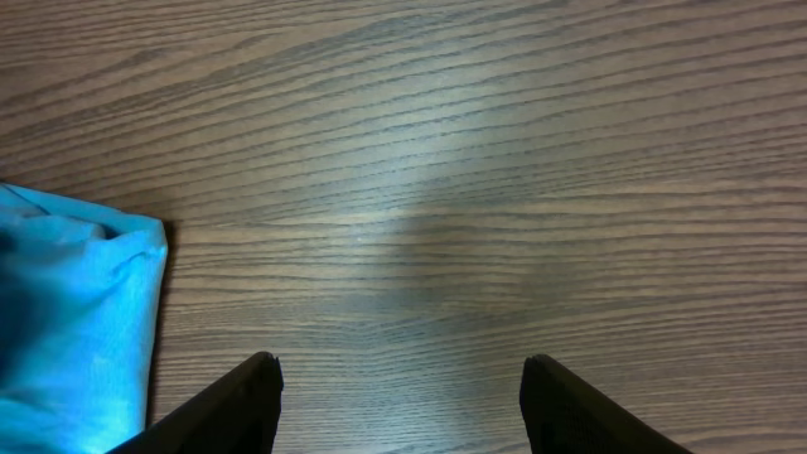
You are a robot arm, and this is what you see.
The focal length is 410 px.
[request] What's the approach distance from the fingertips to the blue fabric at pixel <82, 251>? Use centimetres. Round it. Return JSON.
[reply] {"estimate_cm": 16}
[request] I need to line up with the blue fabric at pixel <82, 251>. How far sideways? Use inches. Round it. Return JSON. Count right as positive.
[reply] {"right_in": -8}
